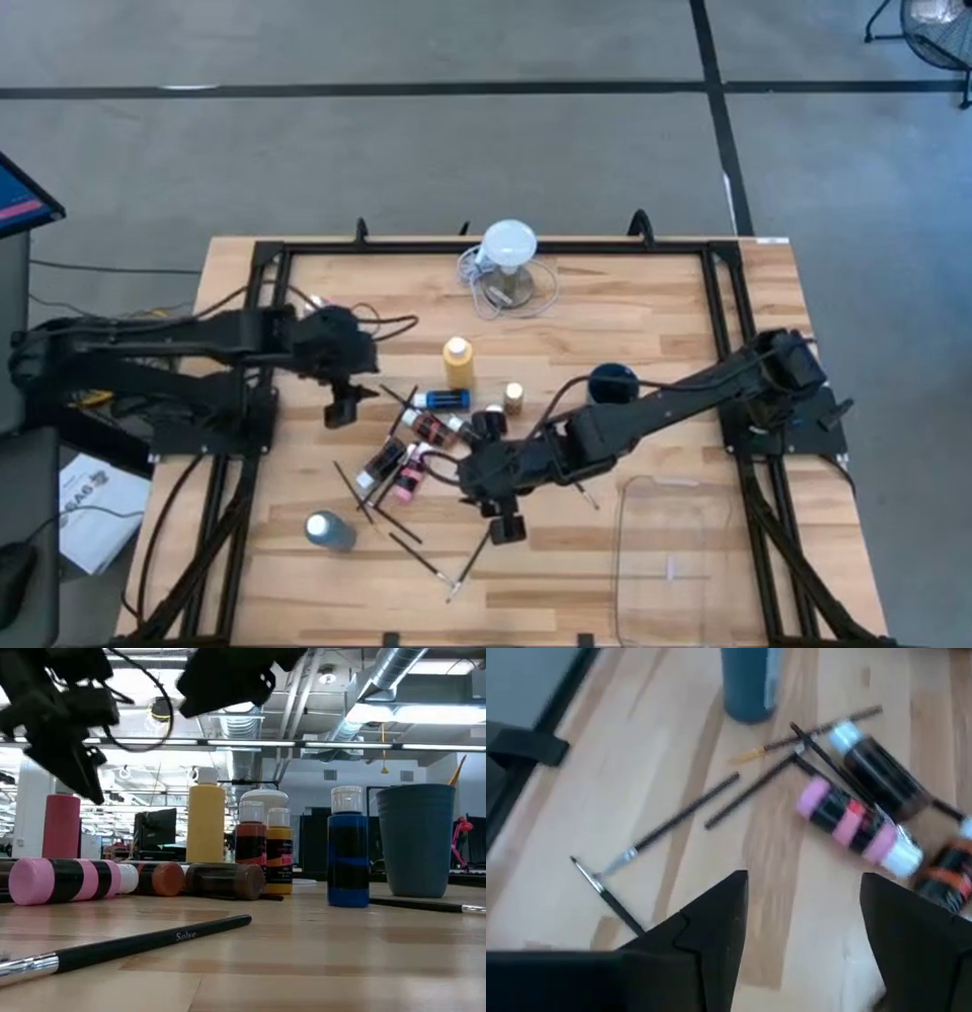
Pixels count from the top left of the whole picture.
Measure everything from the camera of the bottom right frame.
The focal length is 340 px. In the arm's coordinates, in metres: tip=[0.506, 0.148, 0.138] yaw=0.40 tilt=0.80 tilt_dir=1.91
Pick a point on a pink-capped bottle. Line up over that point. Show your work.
Pink-capped bottle: pixel (858, 827)
Going straight down, the gripper lands at: (775, 939)
Offset right in the image ≈ 0.058 m
Offset up in the image ≈ 0.075 m
Image right, in the arm's axes = (cos(yaw), sin(yaw)) = (cos(0.40), sin(0.40)) = (0.921, 0.389)
Image up, in the arm's axes = (-sin(yaw), cos(yaw)) = (-0.389, 0.921)
Move = offset right * image right + offset up * image up = 0.058 * (0.921, 0.389) + 0.075 * (-0.389, 0.921) = (0.024, 0.092) m
Goal = tip + move = (0.506, 0.148) + (0.024, 0.092) = (0.530, 0.240) m
Distance to move = sqrt(0.024^2 + 0.092^2) = 0.095 m
Lined up before the move (within 0.02 m)? 0.095 >= 0.02, so no
